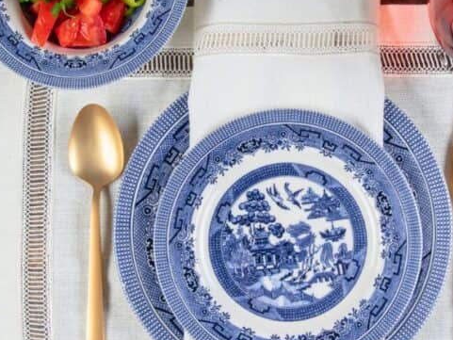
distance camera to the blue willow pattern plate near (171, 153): 71.5 centimetres
